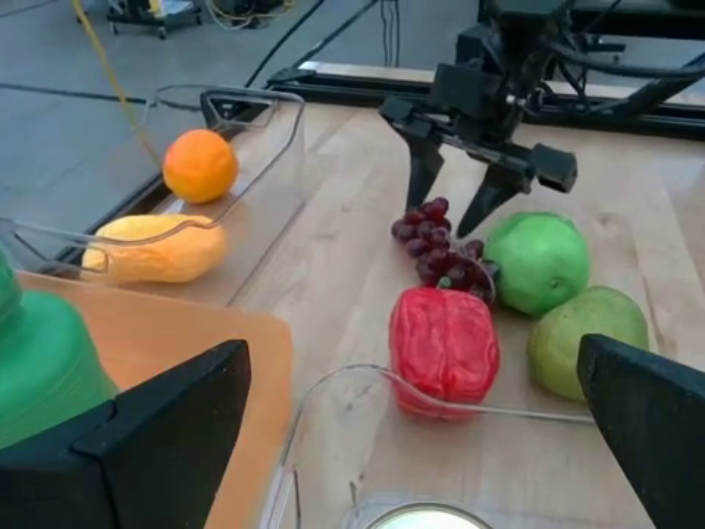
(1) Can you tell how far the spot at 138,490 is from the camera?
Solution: 66mm
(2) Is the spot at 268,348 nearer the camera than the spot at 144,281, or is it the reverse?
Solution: The spot at 268,348
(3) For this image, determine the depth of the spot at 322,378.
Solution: 339mm
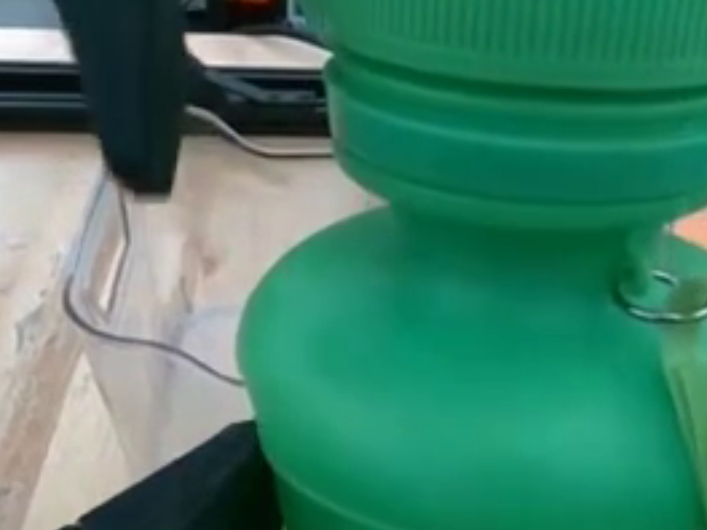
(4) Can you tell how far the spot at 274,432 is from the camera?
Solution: 93mm
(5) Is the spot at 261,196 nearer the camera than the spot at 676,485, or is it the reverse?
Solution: The spot at 676,485
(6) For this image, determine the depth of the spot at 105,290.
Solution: 340mm
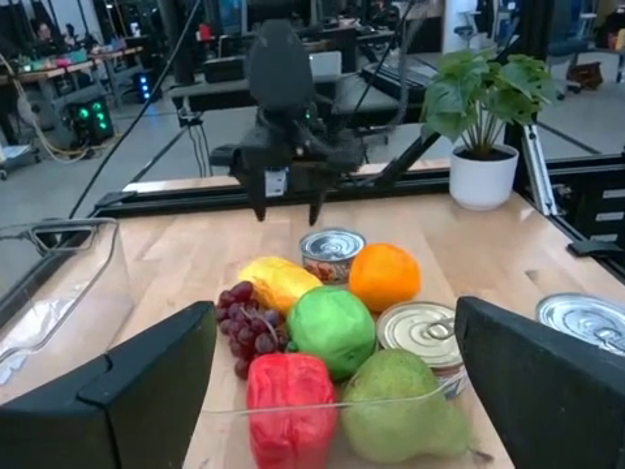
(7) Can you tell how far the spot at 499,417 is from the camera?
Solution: 88mm
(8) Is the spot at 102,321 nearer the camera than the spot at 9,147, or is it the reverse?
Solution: The spot at 102,321
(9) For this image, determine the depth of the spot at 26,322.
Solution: 485mm
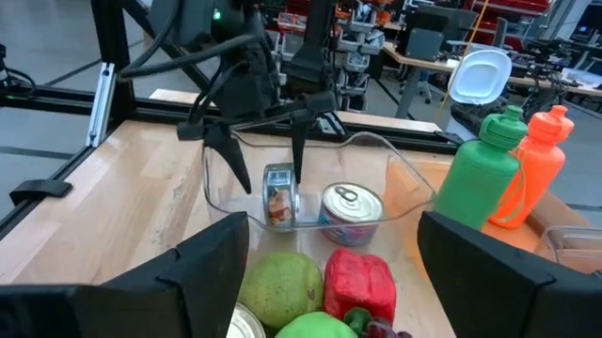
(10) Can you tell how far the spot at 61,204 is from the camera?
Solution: 381mm
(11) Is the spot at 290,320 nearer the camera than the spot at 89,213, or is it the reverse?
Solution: The spot at 290,320
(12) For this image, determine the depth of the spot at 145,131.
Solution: 565mm
